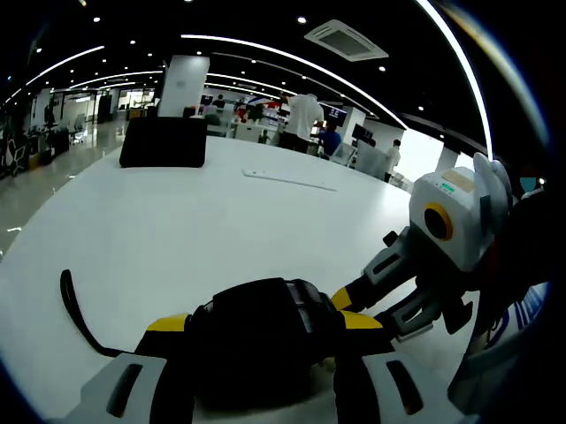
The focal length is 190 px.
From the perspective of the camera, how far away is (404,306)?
0.376ft

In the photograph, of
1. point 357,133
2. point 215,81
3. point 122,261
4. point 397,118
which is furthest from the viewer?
point 215,81

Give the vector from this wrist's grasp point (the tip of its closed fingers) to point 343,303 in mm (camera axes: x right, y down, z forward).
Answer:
(59, 13, 33)

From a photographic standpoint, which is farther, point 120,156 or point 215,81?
point 215,81

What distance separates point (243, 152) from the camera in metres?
0.631

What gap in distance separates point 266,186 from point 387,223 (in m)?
0.335

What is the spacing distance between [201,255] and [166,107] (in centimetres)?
524.1

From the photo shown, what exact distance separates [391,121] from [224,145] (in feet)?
22.899

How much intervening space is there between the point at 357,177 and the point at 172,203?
0.853m

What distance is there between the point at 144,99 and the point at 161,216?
608.9 cm

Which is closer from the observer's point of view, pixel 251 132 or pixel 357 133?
pixel 251 132

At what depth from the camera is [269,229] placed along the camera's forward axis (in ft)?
0.884

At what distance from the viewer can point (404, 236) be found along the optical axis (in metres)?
0.151

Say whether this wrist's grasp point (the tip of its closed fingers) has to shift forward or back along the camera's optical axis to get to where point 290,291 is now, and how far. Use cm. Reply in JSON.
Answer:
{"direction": "back", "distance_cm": 3.0}

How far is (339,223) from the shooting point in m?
0.348

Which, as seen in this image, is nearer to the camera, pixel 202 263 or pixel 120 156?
pixel 202 263

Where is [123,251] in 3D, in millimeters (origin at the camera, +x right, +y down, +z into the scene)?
(-166, 31, 158)

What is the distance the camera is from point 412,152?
14.631 feet

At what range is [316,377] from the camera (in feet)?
0.361

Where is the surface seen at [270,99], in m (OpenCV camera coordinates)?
(-0.119, -4.342, 5.526)

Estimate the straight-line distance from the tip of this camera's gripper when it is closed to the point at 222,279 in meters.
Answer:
0.081

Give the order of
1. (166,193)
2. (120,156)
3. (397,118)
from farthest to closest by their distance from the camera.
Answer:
(397,118)
(120,156)
(166,193)

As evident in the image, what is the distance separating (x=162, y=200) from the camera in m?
0.257

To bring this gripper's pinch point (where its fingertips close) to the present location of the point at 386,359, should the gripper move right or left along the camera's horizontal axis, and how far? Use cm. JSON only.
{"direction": "right", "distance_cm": 3.9}

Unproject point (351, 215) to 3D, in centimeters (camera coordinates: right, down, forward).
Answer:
(18.0, -2.0, 40.7)

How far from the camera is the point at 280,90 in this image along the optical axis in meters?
5.428

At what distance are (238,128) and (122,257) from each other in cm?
345.7
